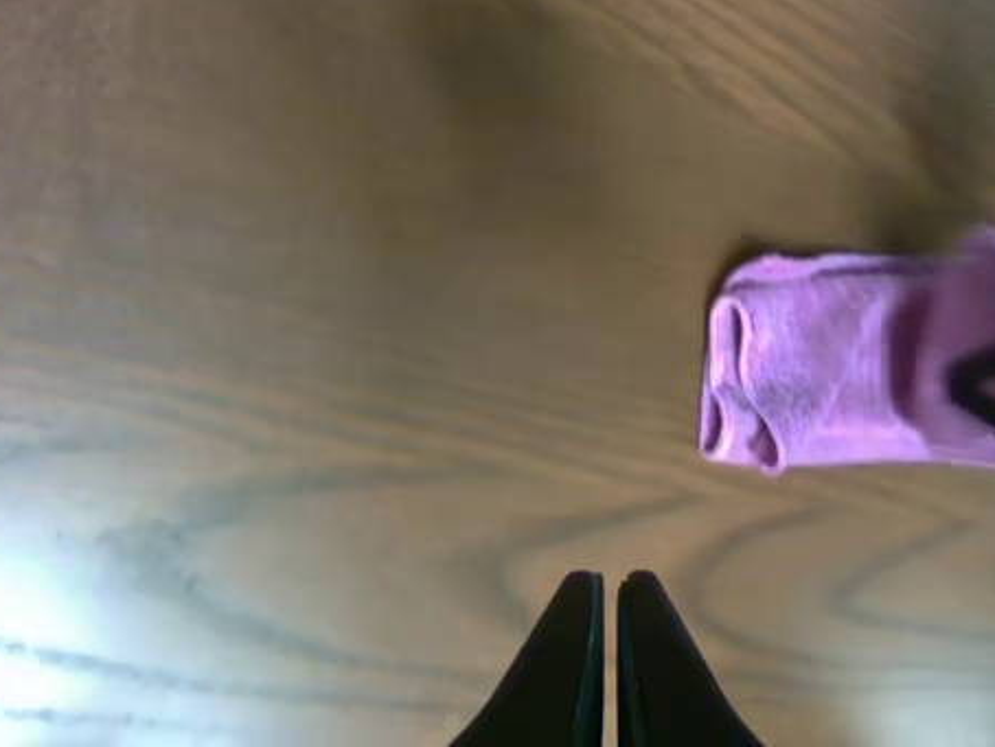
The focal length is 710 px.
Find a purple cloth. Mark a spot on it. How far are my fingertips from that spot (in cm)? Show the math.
Where the fingertips would meet: pixel (598, 607), depth ≈ 9.5 cm
Purple cloth: pixel (842, 329), depth ≈ 34.8 cm
Ahead = object depth − fingertip depth = 34.8 − 9.5 = 25.3 cm
Right of the fingertips ≈ 11.7 cm
Down from the fingertips ≈ -4.6 cm
Straight-line distance = √(ahead² + right² + down²) = √(25.3² + 11.7² + (-4.6)²) = 28.3 cm
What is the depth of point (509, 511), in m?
0.282
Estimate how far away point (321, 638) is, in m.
0.249
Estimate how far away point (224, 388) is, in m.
0.235
